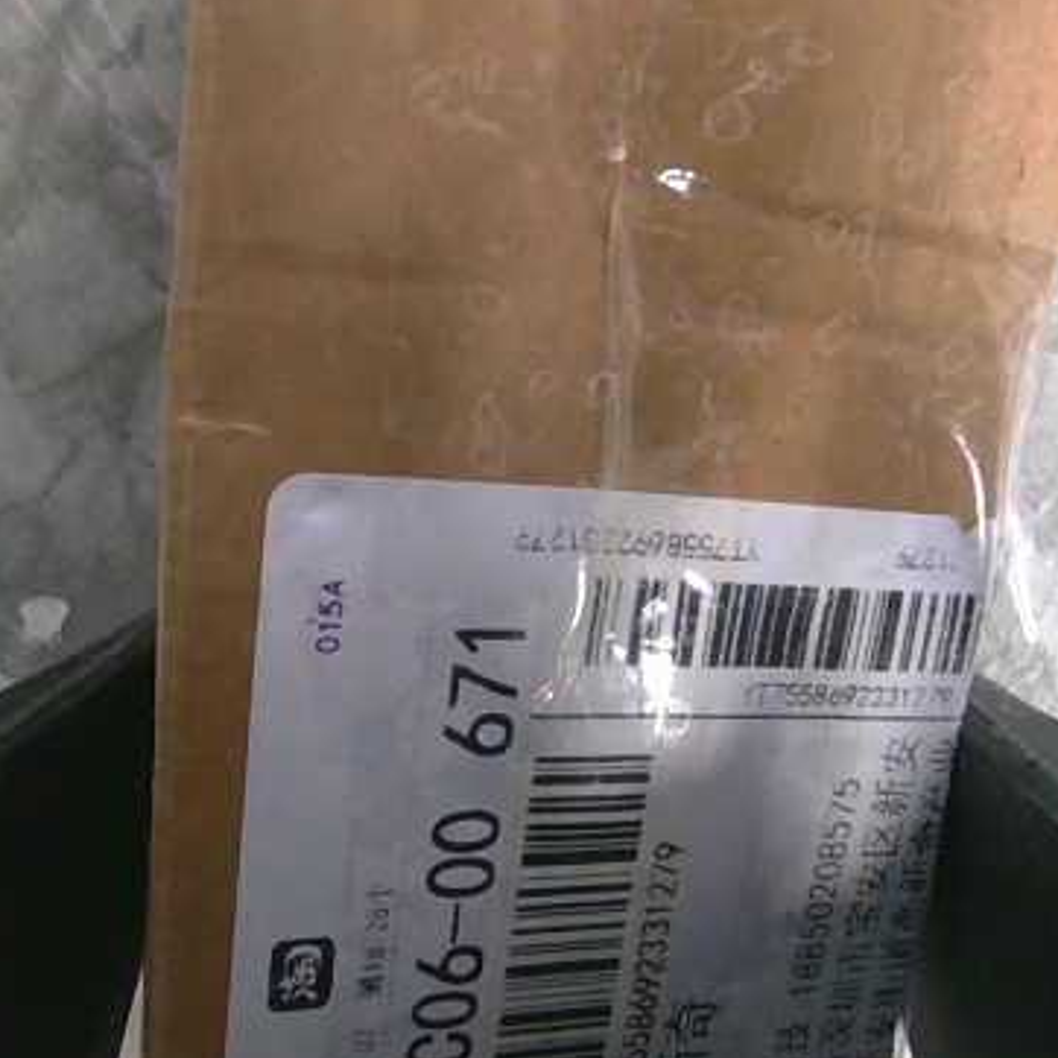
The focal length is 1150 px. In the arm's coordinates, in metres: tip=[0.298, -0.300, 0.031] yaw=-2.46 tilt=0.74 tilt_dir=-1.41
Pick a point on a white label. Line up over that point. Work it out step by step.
White label: pixel (606, 843)
Going straight down, the gripper lands at: (526, 634)
Error right in the picture ~ -0.014 m (measured in the arm's xy plane; from this camera angle, the point appears right of the landing spot)
Error up in the picture ~ 0.001 m
Picture right, in the arm's axes = (cos(yaw), sin(yaw)) = (cos(-2.46), sin(-2.46)) = (-0.777, -0.630)
Picture up, in the arm's axes = (-sin(yaw), cos(yaw)) = (0.630, -0.777)
Move = error right * picture right + error up * picture up = -0.014 * (-0.777, -0.630) + 0.001 * (0.630, -0.777) = (0.012, 0.008) m
Goal = tip + move = (0.298, -0.300) + (0.012, 0.008) = (0.310, -0.292) m
Length of the move = sqrt(0.012**2 + 0.008**2) = 0.014 m
Already lined up (within 0.02 m)? 0.014 < 0.02, so yes
